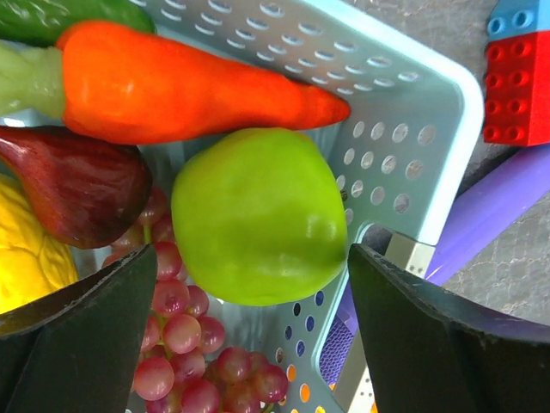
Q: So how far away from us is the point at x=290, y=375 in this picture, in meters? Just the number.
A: 0.20
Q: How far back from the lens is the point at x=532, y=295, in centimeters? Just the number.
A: 31
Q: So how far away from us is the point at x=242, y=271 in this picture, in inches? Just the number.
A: 5
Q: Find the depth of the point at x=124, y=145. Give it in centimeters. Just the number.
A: 14
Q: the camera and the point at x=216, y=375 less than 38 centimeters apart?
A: Yes.
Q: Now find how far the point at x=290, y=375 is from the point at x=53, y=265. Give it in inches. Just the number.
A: 5
